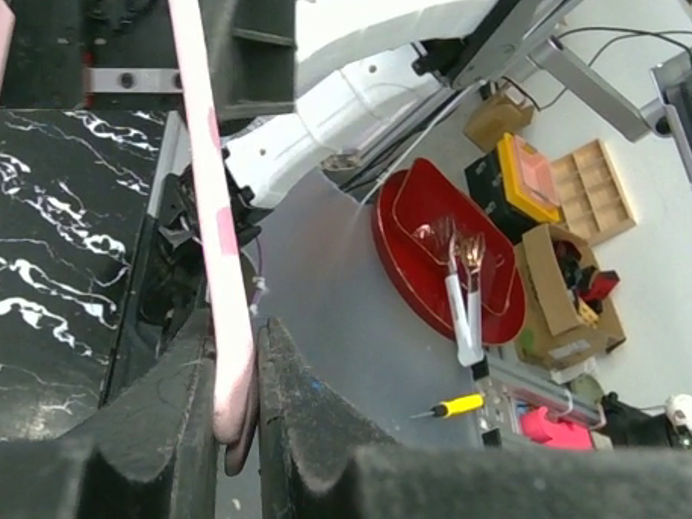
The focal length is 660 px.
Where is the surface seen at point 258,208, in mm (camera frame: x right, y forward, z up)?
(-83, 601, 48)

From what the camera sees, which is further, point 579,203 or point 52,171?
point 579,203

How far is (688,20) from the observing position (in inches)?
111.85

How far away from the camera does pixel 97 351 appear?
581 millimetres

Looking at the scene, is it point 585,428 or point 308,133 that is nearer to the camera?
point 308,133

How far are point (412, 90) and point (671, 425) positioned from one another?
0.782 metres

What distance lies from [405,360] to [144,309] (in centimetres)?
36.3

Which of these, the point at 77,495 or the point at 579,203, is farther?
the point at 579,203

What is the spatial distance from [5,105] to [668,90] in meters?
0.656

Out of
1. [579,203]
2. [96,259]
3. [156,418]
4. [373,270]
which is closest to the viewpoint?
[156,418]

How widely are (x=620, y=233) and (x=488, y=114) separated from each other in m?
0.858

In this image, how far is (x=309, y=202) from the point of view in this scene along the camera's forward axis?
899mm

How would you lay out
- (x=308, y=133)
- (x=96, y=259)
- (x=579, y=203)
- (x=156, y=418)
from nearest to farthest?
(x=156, y=418) < (x=308, y=133) < (x=96, y=259) < (x=579, y=203)

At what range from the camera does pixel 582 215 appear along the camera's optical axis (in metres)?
2.751

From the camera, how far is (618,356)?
7.977 ft

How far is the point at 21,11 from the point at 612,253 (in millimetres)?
2658

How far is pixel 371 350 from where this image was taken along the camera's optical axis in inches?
32.69

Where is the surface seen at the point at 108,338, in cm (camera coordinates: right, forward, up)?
(-22.5, 59.7, -7.5)

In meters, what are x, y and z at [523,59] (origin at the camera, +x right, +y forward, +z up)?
(0.209, 0.818, 0.241)

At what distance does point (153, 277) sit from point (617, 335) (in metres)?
2.101

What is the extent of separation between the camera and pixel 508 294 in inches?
41.66

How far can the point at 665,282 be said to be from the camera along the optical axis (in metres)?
2.436

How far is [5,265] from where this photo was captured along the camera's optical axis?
56.0 centimetres
